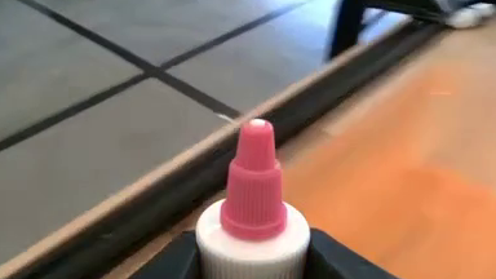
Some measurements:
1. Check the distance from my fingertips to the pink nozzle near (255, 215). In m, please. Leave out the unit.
0.023
